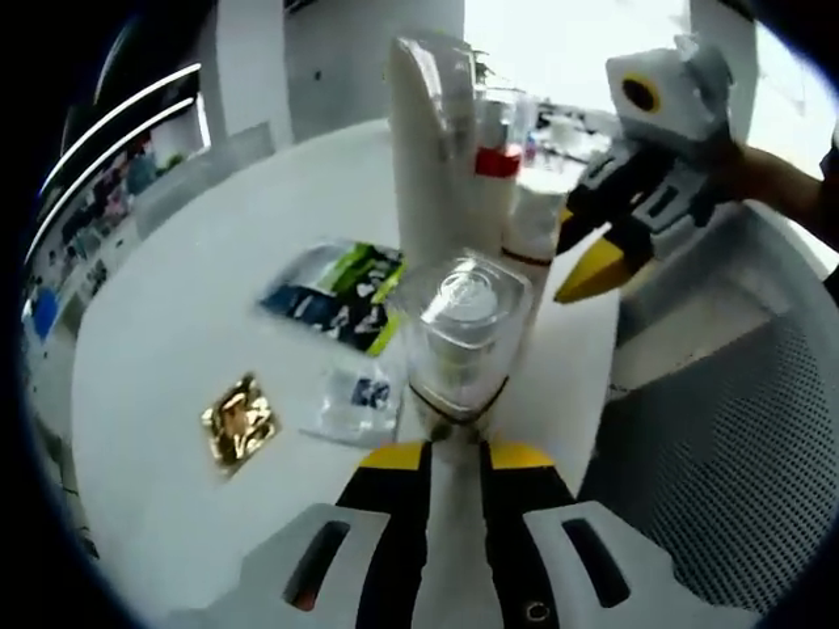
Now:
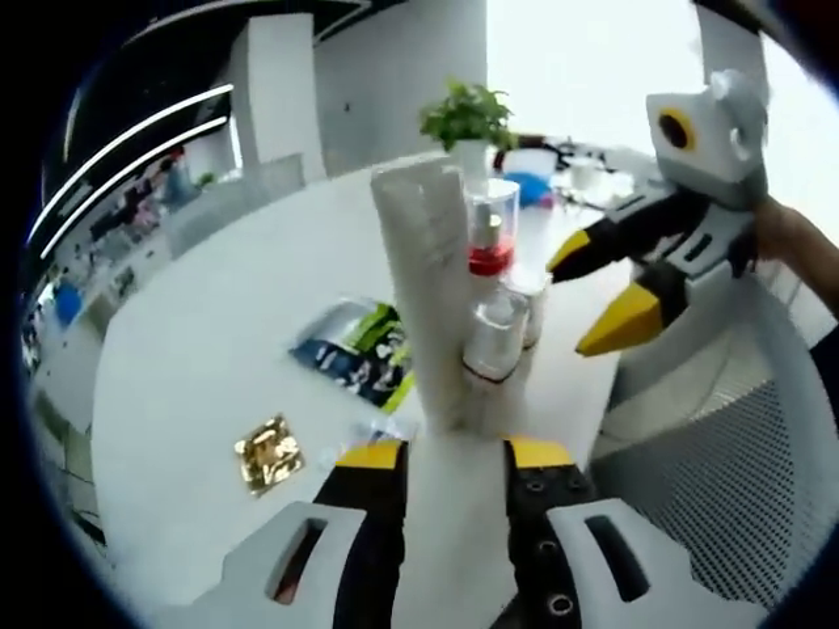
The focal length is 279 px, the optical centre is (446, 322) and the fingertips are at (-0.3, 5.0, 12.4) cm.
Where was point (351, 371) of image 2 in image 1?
[330, 315]
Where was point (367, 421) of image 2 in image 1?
[351, 368]
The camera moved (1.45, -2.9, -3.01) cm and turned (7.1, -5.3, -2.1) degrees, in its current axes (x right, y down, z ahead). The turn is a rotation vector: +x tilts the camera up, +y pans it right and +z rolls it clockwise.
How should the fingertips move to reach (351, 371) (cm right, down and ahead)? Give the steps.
Same point in image 1: (330, 315)
Lens distortion: too large to triangulate
Depth ≈ 25.5 cm
Right of the camera ≈ -9.1 cm
Down from the camera ≈ 4.7 cm
Offset = (right, down, depth) - fingertips = (-9.1, 4.7, 25.5) - (-0.3, 5.0, 12.4) = (-8.8, -0.3, 13.1) cm
Between the fingers? no
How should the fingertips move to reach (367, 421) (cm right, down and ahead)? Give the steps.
Same point in image 1: (351, 368)
Lens distortion: too large to triangulate
Depth ≈ 21.7 cm
Right of the camera ≈ -6.6 cm
Down from the camera ≈ 8.3 cm
Offset = (right, down, depth) - fingertips = (-6.6, 8.3, 21.7) - (-0.3, 5.0, 12.4) = (-6.3, 3.3, 9.3) cm
Between the fingers? no
